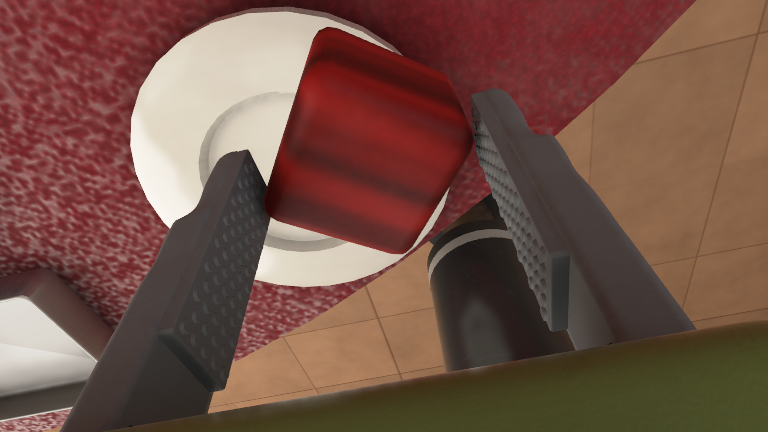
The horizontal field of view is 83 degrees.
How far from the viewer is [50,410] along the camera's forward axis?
1.497 ft

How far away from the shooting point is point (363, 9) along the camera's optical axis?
26.6 centimetres

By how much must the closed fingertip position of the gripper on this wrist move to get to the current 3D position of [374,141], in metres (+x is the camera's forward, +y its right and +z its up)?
(-0.029, 0.004, -0.005)

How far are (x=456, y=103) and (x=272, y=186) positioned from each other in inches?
2.34

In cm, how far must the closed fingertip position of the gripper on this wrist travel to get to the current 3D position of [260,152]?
17.5

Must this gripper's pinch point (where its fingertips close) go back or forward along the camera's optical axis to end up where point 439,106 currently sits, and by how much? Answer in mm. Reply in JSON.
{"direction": "back", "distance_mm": 23}

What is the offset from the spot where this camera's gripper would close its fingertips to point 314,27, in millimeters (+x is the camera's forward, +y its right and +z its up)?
(102, -33, 82)

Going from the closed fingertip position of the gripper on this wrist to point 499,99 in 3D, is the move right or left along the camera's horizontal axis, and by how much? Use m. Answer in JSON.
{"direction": "right", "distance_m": 0.038}

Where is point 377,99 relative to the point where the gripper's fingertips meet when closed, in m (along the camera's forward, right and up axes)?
(-0.034, 0.005, 0.005)

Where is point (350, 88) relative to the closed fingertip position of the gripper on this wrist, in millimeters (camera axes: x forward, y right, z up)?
(-36, -2, 7)

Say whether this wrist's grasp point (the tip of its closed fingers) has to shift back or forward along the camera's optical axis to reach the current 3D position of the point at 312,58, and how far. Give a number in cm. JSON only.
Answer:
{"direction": "back", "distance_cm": 2.7}

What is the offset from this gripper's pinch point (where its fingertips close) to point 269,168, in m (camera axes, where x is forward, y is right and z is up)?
(0.163, -0.074, 0.009)

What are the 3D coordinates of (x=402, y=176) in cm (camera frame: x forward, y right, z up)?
(12.2, 0.5, 1.1)

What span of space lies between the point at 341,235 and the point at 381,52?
59 millimetres

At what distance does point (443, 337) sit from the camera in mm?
376

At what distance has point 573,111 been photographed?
0.313 m

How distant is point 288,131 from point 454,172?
47 mm

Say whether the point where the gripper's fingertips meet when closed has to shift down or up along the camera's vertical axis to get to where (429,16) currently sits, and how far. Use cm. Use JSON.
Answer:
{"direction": "up", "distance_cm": 9.9}

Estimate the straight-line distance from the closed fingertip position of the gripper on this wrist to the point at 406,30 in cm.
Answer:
16.1

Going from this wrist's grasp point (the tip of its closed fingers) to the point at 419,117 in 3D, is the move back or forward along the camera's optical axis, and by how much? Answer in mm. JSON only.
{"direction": "back", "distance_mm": 31}
